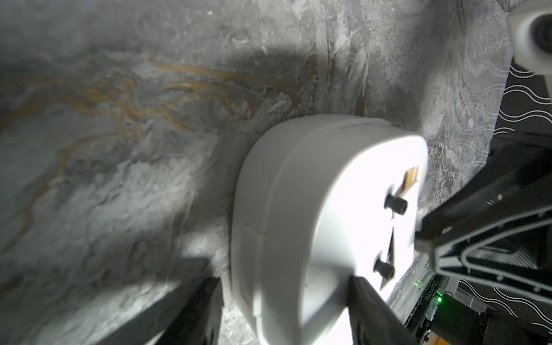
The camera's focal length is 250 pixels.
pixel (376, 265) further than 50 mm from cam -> Yes.
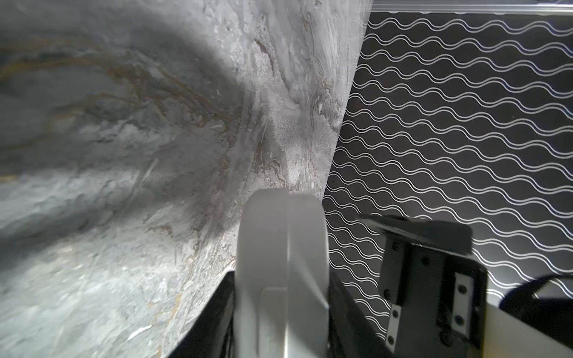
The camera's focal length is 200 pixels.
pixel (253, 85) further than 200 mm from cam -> No.
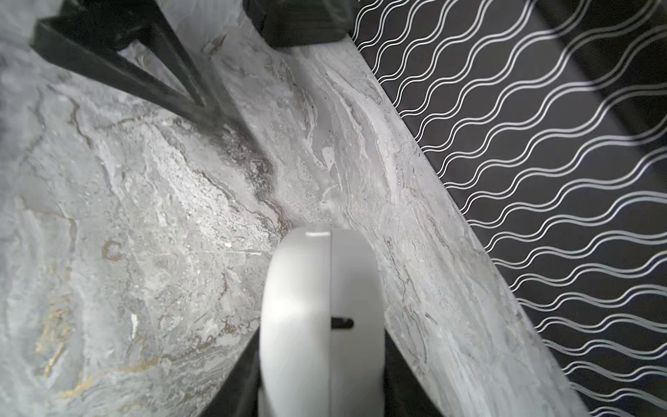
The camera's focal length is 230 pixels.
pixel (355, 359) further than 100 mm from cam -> No.
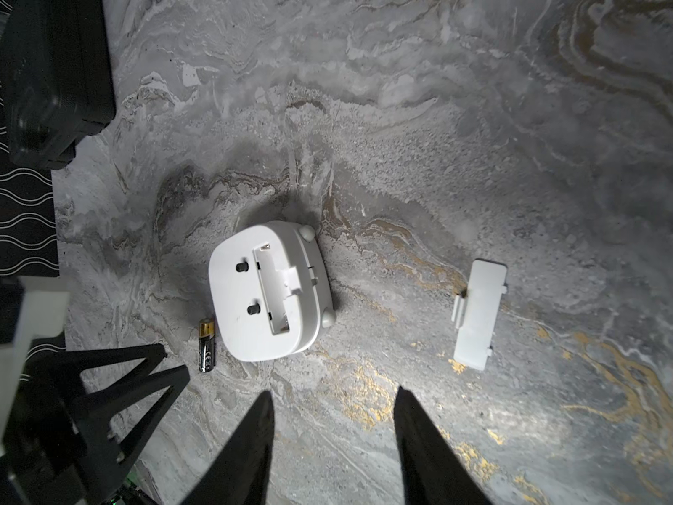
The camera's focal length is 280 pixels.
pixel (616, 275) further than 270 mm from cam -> No.
